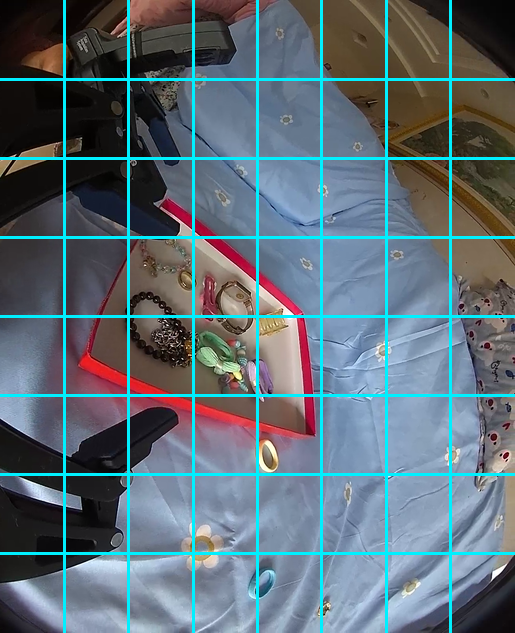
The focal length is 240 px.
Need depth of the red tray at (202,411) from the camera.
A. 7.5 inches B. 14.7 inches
A.
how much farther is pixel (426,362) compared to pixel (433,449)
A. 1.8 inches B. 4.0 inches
B.
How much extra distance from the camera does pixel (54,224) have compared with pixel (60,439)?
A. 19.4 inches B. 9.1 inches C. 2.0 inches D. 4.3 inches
C.
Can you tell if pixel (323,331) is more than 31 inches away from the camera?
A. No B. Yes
A.
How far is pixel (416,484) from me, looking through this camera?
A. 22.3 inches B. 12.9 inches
B.
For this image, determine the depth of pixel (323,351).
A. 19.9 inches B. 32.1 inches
A.
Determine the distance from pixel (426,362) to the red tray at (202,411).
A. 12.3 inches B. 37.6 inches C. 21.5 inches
C.
